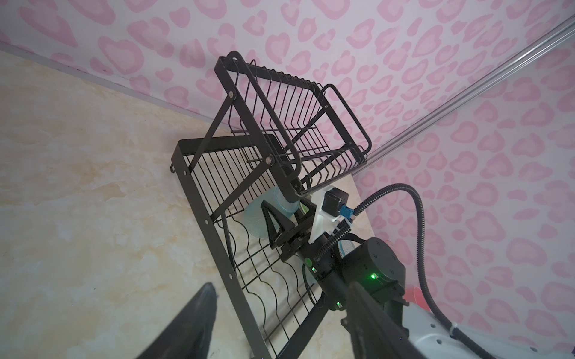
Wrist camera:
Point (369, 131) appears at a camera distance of 78.3 cm.
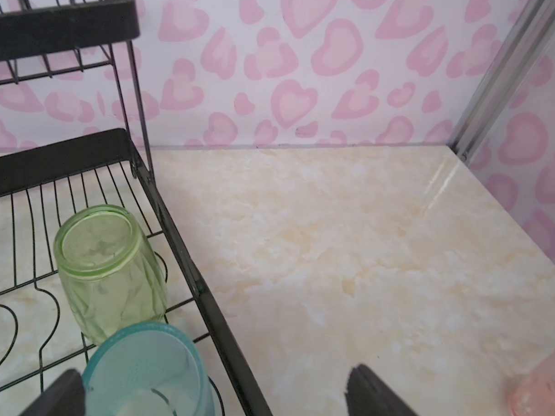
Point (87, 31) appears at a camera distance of 13.9 cm.
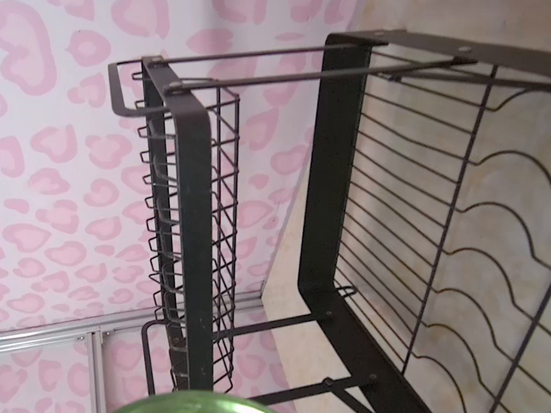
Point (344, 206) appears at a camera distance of 52.6 cm.
